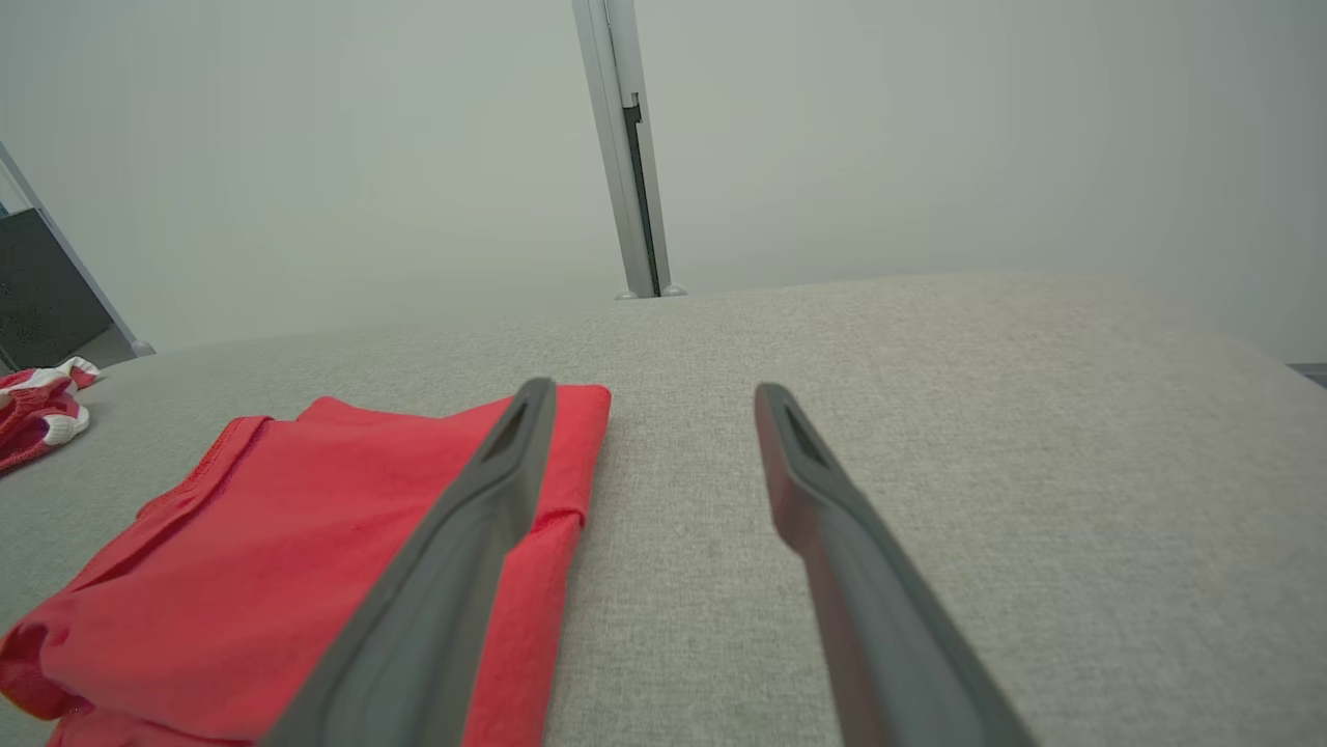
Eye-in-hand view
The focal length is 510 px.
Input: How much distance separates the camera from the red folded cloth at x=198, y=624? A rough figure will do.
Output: Roughly 167 millimetres.
